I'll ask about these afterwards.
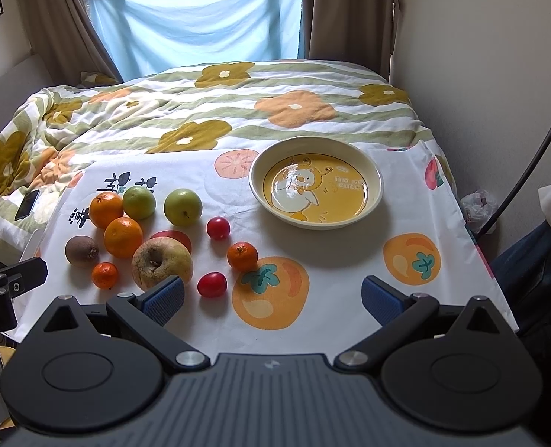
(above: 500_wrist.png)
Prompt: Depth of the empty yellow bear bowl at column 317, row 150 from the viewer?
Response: Somewhere near 460 mm.

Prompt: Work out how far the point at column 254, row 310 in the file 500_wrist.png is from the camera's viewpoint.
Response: Approximately 304 mm.

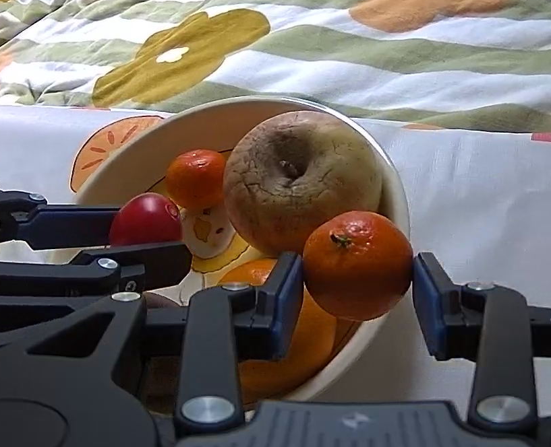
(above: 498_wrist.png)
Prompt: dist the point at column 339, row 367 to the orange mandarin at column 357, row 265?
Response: Close to 70 mm.

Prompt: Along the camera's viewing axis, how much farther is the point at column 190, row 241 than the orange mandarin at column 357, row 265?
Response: The point at column 190, row 241 is farther by 150 mm.

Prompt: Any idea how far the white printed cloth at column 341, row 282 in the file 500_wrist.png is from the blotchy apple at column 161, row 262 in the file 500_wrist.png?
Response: Around 210 mm.

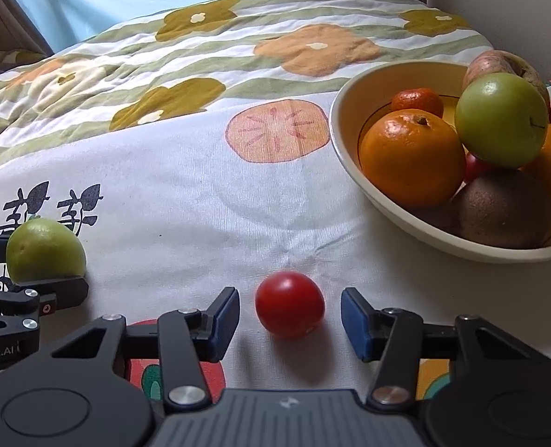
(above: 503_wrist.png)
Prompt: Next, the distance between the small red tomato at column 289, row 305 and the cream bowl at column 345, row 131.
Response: approx 122 mm

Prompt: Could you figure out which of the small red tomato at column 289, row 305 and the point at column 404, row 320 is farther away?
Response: The small red tomato at column 289, row 305 is further away.

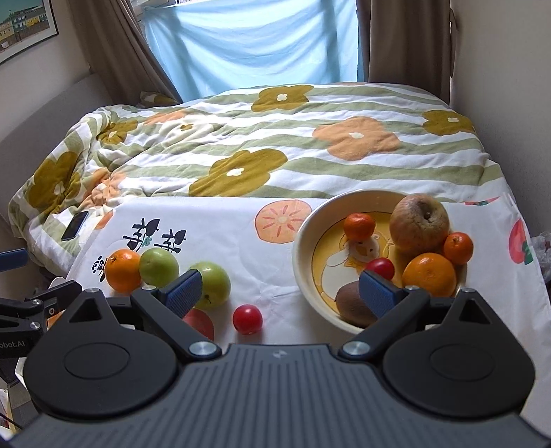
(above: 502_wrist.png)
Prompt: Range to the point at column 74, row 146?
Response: It's 799 mm away.

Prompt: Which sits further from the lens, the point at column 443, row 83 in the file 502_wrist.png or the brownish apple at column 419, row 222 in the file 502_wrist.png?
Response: Looks like the point at column 443, row 83 in the file 502_wrist.png.

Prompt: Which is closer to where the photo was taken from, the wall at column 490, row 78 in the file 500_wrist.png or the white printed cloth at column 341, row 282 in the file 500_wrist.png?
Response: Looks like the white printed cloth.

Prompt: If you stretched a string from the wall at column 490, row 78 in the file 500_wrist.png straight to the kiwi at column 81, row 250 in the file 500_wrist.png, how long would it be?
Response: approx 1132 mm

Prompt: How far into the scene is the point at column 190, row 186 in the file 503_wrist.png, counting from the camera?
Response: Close to 232 mm.

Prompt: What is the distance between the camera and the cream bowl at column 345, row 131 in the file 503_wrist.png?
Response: It's roughly 213 mm from the lens.

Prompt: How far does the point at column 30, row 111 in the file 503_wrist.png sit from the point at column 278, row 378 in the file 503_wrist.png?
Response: 980 mm or so.

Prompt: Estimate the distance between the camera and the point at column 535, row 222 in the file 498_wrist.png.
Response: That's 231 mm.

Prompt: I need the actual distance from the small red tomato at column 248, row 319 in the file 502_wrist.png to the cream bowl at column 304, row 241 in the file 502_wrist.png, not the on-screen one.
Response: Close to 109 mm.

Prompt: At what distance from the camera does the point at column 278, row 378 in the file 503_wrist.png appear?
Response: About 150 mm.

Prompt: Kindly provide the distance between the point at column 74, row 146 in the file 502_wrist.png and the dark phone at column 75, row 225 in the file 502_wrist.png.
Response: Roughly 345 mm.

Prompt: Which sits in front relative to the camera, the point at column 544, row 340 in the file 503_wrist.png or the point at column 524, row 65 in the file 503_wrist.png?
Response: The closer one is the point at column 544, row 340 in the file 503_wrist.png.

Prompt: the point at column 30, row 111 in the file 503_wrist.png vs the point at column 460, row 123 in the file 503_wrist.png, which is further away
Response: The point at column 30, row 111 in the file 503_wrist.png is the more distant one.

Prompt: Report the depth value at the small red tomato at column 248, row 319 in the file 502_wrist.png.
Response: About 249 mm from the camera.

